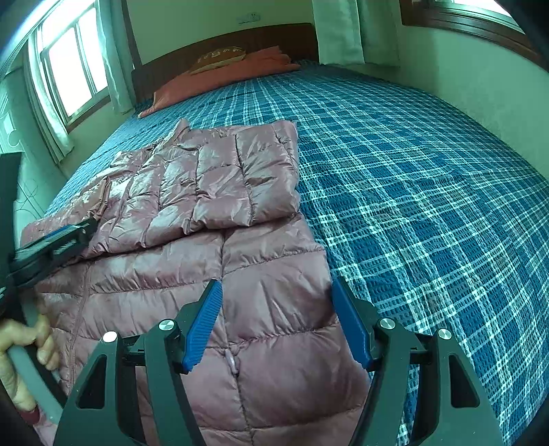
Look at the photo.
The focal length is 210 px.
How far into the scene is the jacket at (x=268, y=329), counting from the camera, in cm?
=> About 11.8 cm
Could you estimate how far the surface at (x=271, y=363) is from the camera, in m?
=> About 0.105 m
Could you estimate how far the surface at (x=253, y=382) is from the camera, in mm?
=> About 98 mm
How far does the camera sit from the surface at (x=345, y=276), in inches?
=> About 5.7 in
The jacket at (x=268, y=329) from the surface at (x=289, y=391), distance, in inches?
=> About 1.6 in
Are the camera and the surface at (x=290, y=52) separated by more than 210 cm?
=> No
